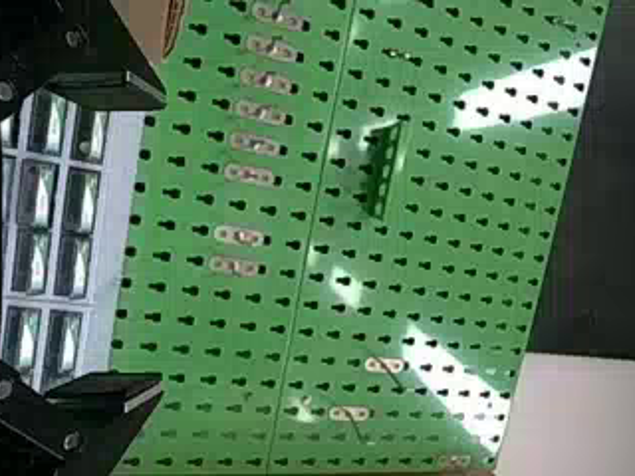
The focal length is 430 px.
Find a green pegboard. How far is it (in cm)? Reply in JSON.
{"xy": [403, 217], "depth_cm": 75.7}
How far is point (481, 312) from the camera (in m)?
0.831
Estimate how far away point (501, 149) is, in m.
0.792
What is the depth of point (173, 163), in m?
0.653
